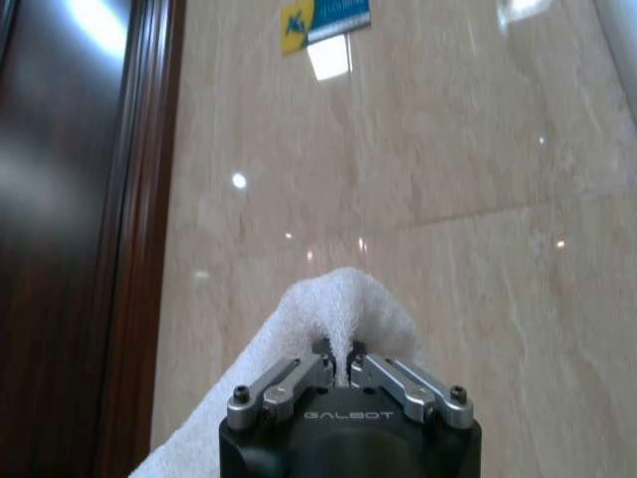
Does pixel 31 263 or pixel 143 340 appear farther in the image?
pixel 31 263

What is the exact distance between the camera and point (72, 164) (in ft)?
2.092

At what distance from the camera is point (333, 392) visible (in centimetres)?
14.4

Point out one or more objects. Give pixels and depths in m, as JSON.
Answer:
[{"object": "towel", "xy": [336, 310], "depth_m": 0.196}]

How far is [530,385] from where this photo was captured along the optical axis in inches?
10.62

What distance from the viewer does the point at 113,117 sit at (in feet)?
2.099

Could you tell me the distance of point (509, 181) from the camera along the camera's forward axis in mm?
315

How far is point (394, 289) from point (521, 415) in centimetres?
13.0

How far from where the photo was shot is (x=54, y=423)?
0.501 metres

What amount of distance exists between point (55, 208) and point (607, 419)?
2.764ft

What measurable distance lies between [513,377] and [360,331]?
165 mm

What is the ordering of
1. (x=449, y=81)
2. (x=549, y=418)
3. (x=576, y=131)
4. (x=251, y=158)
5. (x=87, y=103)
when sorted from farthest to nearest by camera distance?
(x=87, y=103) → (x=251, y=158) → (x=449, y=81) → (x=576, y=131) → (x=549, y=418)

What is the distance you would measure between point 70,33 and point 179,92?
20.30 inches

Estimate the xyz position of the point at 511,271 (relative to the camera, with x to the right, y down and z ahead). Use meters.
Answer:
(0.172, 0.018, 0.295)

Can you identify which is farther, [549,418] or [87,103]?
[87,103]

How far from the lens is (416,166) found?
0.344 meters

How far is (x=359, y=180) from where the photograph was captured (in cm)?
35.7

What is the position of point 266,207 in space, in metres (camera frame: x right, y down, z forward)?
(-0.067, -0.033, 0.380)
